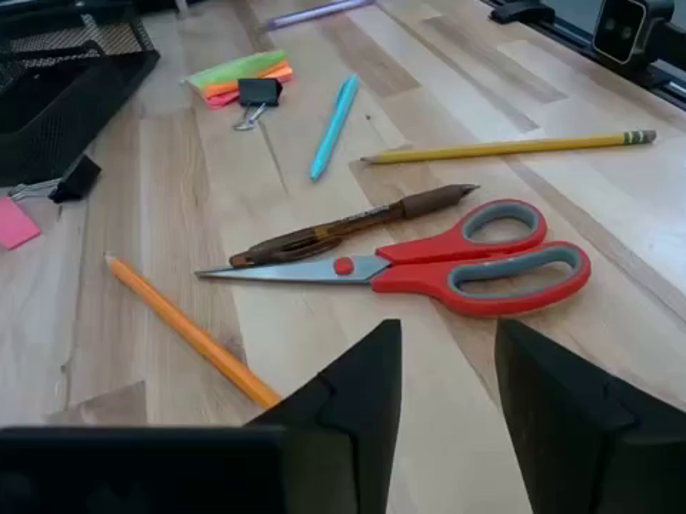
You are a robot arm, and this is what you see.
**Question:** Is the gripper pointing at the pencil located at (255,387) tightly enough, meaning within 5 centimetres? (yes/no)
**Answer:** No

**Question:** How far must the jaws travel forward to reach the level of the pencil located at (255,387)? Answer in centimeters. Number only.
**Answer:** 6.7

**Question:** How far does the hand have to reach forward to get level with the scissors located at (423,266)? Answer in centimeters. Number only.
**Answer:** 11.8

**Question:** In the left-right direction, how far is the scissors located at (423,266) from the fingers? Answer in centimeters.
**Answer:** 0.3 to the left

